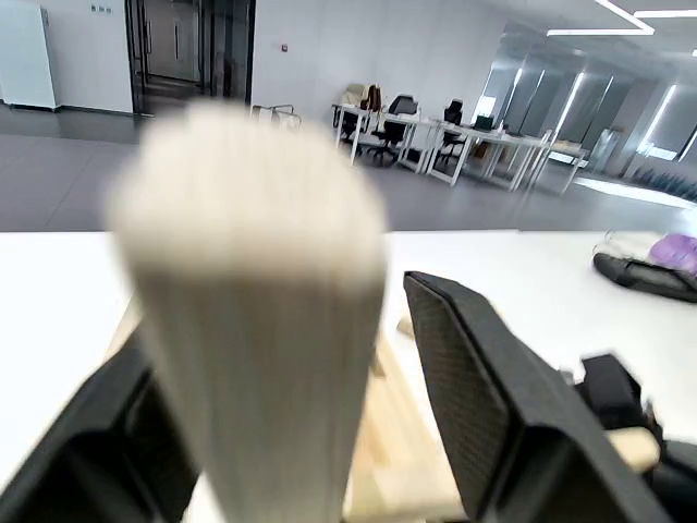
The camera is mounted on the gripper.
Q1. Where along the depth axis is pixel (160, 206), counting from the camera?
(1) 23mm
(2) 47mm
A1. (2) 47mm

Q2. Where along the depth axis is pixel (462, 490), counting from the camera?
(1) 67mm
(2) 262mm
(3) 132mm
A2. (1) 67mm

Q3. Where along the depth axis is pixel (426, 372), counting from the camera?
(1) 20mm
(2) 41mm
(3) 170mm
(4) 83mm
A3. (4) 83mm

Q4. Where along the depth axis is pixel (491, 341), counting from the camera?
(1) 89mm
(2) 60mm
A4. (2) 60mm

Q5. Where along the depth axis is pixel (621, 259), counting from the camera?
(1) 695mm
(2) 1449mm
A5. (1) 695mm

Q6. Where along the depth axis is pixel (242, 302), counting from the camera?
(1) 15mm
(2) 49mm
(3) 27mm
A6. (2) 49mm

